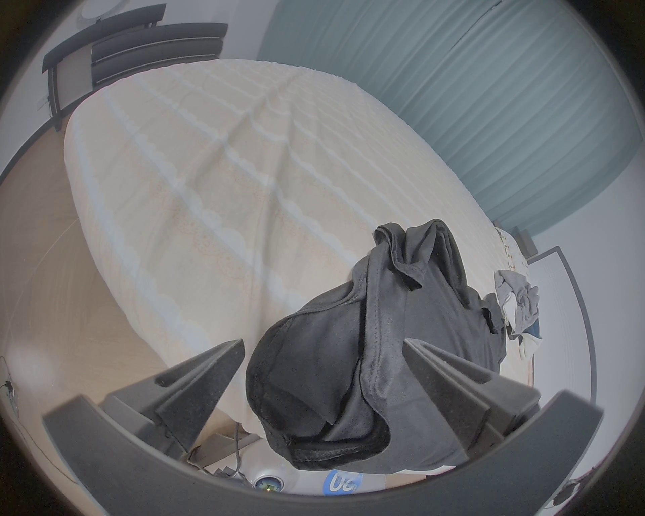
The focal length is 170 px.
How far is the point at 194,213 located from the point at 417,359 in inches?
7.47

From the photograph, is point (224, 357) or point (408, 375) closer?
point (224, 357)

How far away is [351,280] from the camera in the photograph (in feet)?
0.573

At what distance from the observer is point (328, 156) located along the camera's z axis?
0.837 ft

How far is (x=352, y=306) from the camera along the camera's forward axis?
159 millimetres

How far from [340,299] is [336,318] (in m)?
0.019

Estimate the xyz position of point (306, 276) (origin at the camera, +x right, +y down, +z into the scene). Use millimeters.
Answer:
(-13, 17, 154)

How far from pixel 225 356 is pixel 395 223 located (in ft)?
0.772

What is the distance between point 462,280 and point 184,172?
39.6cm

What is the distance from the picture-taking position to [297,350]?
12.1 centimetres

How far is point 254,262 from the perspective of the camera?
0.137m

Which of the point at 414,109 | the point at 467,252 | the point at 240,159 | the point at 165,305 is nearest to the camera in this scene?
the point at 165,305

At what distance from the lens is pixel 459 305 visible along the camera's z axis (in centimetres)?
23.6

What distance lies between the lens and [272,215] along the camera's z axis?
0.164 m

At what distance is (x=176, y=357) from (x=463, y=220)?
0.746m

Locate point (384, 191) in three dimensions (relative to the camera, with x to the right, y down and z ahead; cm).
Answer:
(11.0, -11.7, 28.6)

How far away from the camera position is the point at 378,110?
26.40 inches

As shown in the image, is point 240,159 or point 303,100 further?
point 303,100

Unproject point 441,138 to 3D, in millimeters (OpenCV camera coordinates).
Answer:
(963, -960, 1062)

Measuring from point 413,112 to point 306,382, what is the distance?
1.730 metres

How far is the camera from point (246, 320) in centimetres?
11.8

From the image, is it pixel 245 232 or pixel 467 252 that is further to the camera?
pixel 467 252

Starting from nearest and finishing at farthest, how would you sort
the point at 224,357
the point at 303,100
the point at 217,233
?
the point at 224,357 → the point at 217,233 → the point at 303,100
